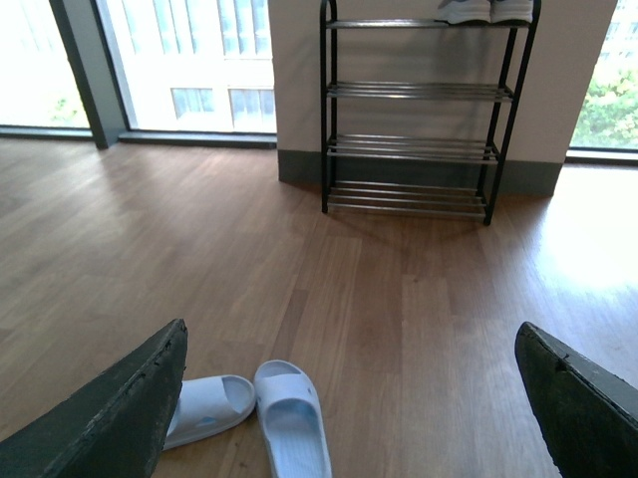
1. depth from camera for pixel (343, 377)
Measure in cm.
Looks like 70.5 cm.
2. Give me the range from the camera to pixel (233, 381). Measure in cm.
63.6 cm, roughly.
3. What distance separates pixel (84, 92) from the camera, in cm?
It's roughly 159.7 cm from the lens.
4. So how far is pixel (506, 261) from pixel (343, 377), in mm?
About 555 mm apart.
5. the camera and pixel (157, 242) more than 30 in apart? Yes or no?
yes
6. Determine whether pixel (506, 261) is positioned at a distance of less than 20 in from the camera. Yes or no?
no
